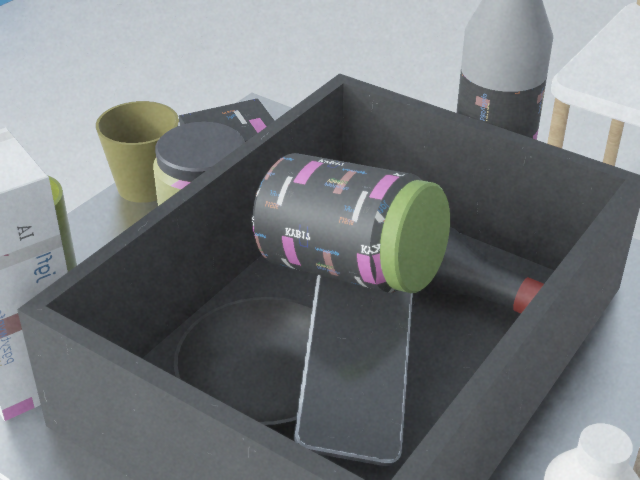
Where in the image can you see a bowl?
(249, 357)

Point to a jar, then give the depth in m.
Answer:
[352, 222], 0.718 m

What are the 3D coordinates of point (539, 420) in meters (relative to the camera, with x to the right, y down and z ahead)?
(0.168, 0.138, 0.773)

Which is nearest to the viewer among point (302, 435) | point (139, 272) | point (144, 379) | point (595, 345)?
point (144, 379)

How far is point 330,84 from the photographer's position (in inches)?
36.77

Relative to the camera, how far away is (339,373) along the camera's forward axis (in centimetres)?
74.6

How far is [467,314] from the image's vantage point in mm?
862

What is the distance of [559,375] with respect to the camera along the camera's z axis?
80.9 centimetres

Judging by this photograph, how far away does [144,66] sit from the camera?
2727mm

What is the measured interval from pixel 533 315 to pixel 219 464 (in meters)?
0.234

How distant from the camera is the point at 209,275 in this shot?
0.860 m

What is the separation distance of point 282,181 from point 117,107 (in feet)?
0.979

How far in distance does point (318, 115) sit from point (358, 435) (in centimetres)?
32.4

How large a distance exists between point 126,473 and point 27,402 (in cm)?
10.5

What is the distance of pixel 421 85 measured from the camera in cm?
265.2

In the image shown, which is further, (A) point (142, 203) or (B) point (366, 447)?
(A) point (142, 203)

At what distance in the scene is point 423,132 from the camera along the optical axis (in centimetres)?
91.2

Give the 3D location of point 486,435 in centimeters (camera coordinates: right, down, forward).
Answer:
(11.2, 13.1, 67.6)

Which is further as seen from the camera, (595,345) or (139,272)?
(595,345)
